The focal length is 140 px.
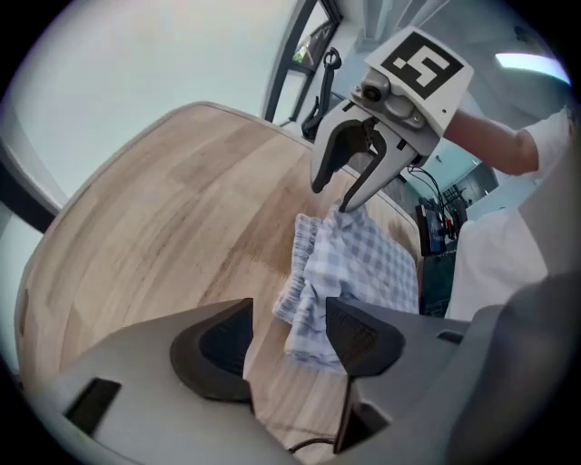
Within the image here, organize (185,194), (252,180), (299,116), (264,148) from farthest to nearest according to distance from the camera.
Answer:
(299,116) → (264,148) → (252,180) → (185,194)

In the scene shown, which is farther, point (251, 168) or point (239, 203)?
point (251, 168)

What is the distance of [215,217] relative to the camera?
156 millimetres

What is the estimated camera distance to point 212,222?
153mm

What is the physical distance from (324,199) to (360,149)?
10.2 centimetres

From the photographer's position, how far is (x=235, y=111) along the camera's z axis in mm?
291

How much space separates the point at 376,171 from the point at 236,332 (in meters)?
0.173

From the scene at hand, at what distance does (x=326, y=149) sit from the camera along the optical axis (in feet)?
0.448

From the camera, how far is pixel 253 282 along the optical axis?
5.53 inches

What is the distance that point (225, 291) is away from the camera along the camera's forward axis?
0.128m

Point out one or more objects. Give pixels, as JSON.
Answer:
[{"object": "pants", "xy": [312, 309]}]

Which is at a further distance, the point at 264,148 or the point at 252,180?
the point at 264,148

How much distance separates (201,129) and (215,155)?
0.110 m

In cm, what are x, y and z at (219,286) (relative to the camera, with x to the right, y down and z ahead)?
(-7.5, 5.7, 12.8)

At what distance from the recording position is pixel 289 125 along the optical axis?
174.4 centimetres

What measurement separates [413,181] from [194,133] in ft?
12.750

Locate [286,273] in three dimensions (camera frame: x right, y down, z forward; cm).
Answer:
(-0.6, 4.9, 15.5)

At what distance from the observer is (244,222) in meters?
0.166
